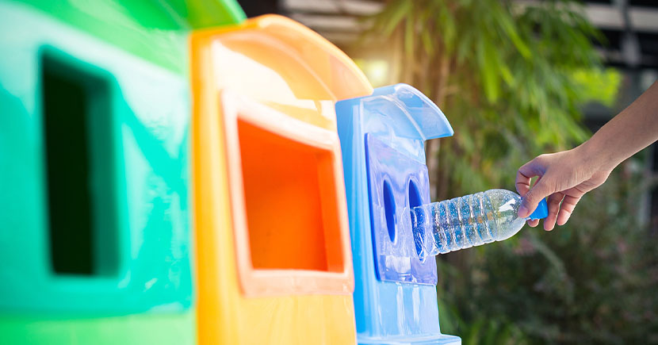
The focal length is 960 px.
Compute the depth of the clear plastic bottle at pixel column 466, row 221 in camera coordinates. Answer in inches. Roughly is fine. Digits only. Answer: 50
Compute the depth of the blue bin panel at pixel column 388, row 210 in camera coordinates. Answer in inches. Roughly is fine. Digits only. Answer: 44
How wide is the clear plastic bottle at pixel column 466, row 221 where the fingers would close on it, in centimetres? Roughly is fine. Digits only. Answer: 6
